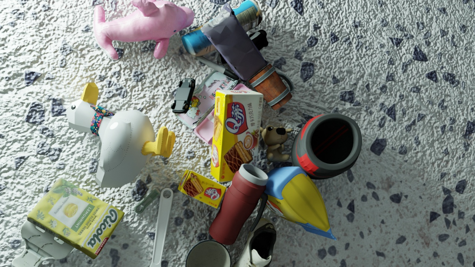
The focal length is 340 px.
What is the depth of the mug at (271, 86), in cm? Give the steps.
Opposite edges: (259, 71), (287, 102)
True size ≈ 11.8 cm
Size in the image = √((287 - 259)² + (102 - 71)²) = 42 px
Depth = focal length · true size / size in the image = 340 · 11.8 / 42 = 95.5 cm
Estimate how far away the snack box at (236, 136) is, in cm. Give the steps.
Opposite edges: (236, 90), (229, 181)
True size ≈ 23.7 cm
Size in the image = √((236 - 229)² + (181 - 90)²) = 91 px
Depth = focal length · true size / size in the image = 340 · 23.7 / 91 = 88.5 cm
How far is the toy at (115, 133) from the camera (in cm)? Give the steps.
Opposite edges: (76, 100), (168, 157)
True size ≈ 26.1 cm
Size in the image = √((168 - 76)² + (157 - 100)²) = 108 px
Depth = focal length · true size / size in the image = 340 · 26.1 / 108 = 82.2 cm
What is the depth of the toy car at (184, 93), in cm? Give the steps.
Opposite edges: (189, 78), (178, 113)
True size ≈ 9.9 cm
Size in the image = √((189 - 178)² + (113 - 78)²) = 37 px
Depth = focal length · true size / size in the image = 340 · 9.9 / 37 = 91.0 cm
